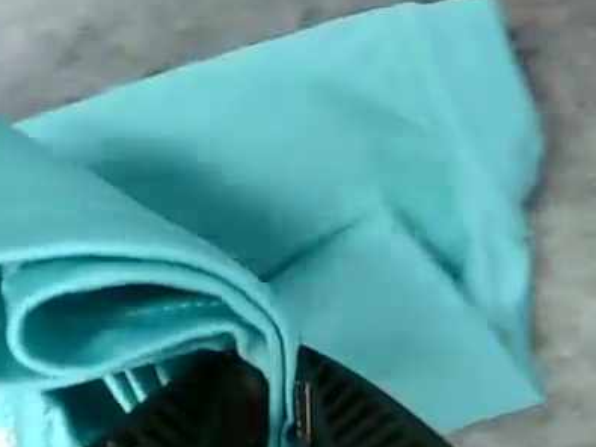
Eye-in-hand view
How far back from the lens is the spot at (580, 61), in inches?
8.5 in.
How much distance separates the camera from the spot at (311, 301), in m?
0.199 m.
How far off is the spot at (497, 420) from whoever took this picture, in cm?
23.5 cm.
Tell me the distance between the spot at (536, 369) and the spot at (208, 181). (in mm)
129 mm.
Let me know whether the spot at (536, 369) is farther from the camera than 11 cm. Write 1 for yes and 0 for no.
1
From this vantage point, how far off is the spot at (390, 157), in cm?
20.5 cm.
